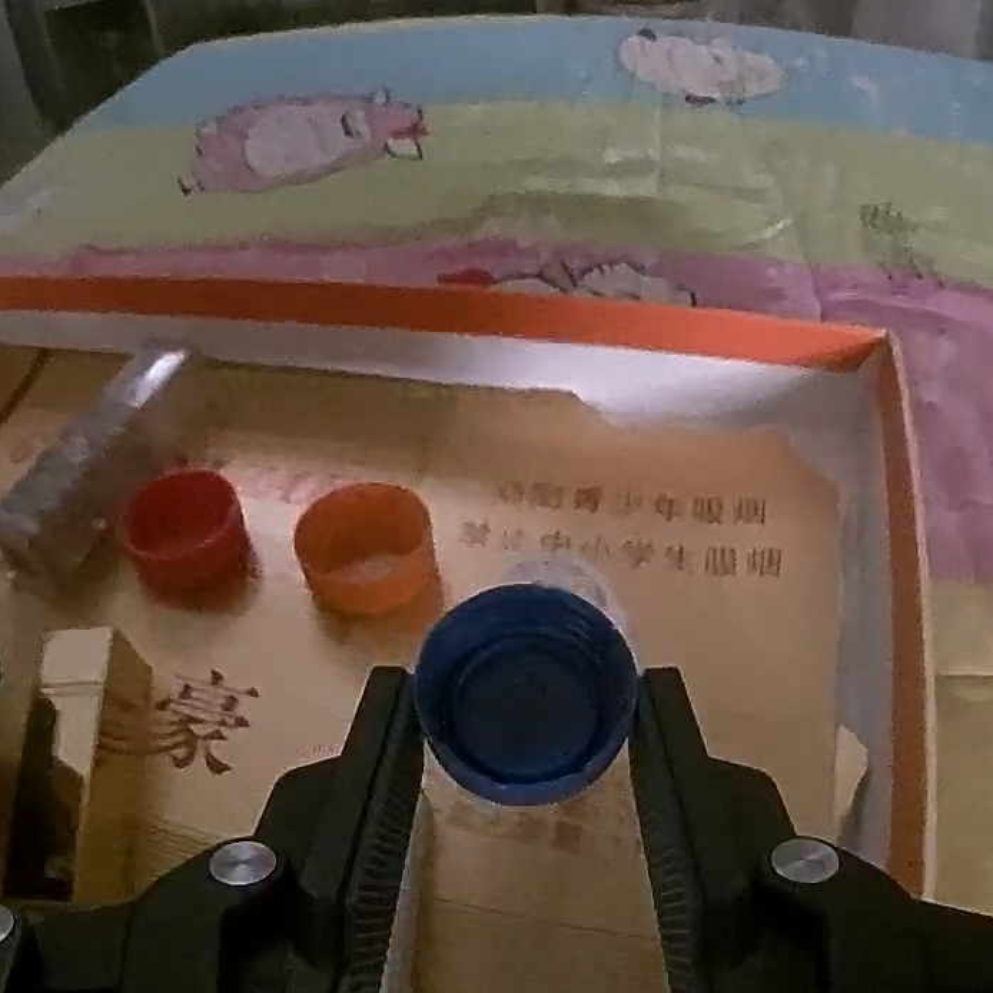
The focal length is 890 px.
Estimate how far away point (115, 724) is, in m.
0.15
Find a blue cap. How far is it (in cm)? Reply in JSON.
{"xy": [528, 696], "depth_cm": 11.6}
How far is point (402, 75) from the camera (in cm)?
42.2
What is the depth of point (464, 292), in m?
0.22
